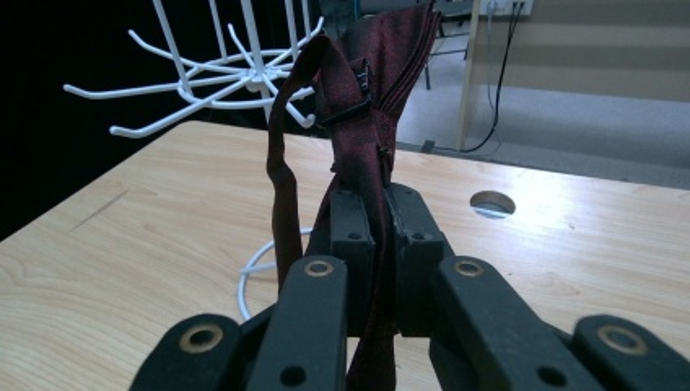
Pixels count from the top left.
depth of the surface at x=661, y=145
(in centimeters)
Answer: Depth: 150.6 centimeters.
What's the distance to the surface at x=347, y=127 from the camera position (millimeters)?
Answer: About 102 millimeters.
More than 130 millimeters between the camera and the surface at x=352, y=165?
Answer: No
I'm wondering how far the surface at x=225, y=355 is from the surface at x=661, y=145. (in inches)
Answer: Around 79.4 inches.
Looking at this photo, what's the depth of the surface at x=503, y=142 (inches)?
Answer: Looks like 65.0 inches.
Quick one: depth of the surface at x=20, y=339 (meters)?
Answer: Roughly 0.325 meters from the viewpoint.
